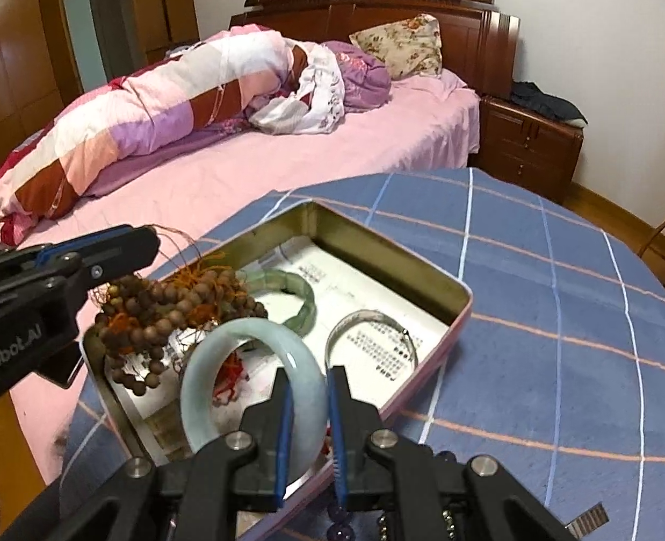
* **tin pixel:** 445,296
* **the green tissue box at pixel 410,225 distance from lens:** Not visible.
